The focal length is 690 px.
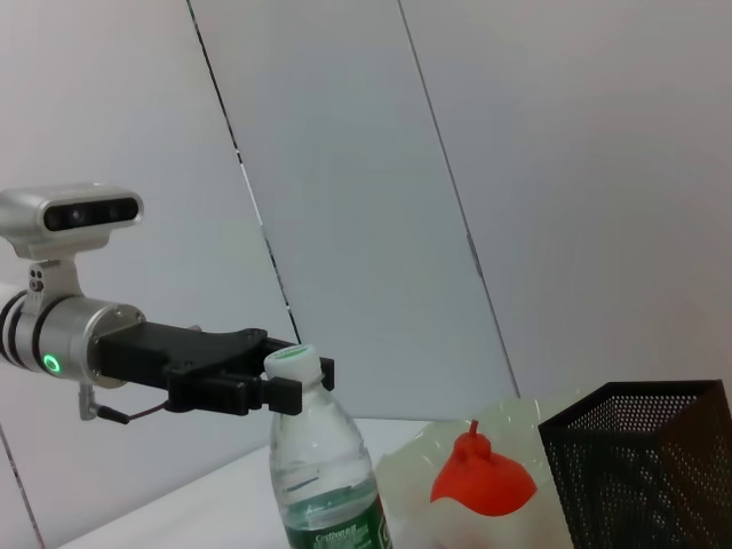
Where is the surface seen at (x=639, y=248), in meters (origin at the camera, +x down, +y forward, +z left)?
(-0.023, 0.581, -0.222)

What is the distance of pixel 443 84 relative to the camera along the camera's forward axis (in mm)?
691

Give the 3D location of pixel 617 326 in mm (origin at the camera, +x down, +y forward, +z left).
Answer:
(45, 618, -216)

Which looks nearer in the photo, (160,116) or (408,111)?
(408,111)

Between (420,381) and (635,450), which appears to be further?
(420,381)

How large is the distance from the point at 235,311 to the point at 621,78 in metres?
0.628

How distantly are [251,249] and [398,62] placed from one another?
0.400 metres

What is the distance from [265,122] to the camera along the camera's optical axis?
3.115 ft

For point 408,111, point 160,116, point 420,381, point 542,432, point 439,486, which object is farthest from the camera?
point 160,116

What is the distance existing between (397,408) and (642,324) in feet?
1.272

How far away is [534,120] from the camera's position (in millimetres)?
623

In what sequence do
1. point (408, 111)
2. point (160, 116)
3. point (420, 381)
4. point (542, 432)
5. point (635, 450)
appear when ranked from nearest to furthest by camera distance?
point (635, 450) → point (542, 432) → point (408, 111) → point (420, 381) → point (160, 116)

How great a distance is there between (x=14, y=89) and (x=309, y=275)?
43.6 cm

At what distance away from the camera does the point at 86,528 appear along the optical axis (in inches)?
33.84

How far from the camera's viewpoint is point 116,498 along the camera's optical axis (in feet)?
2.897

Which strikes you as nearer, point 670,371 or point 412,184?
point 670,371

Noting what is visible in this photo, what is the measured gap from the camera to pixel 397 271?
826mm

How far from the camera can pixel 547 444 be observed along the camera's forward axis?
381mm

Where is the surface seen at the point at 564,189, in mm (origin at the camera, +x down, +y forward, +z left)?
(-77, 619, -170)

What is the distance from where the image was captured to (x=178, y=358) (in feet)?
1.386

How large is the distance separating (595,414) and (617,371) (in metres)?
0.239

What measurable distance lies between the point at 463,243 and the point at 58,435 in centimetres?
54.6

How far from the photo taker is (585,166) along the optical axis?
1.960ft
